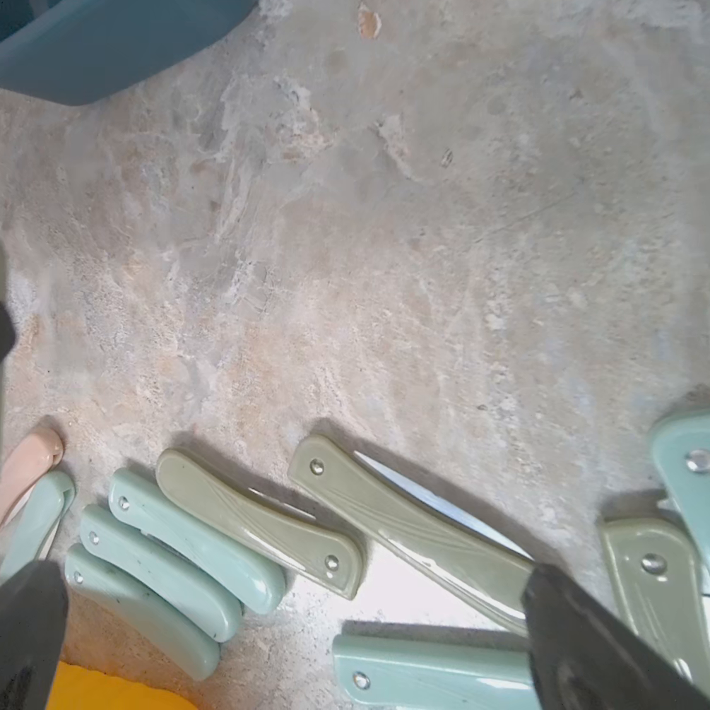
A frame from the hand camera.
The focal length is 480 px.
**Question:** how far to the teal knife at x=249, y=576 from the fingertips
**Answer:** 0.118 m.

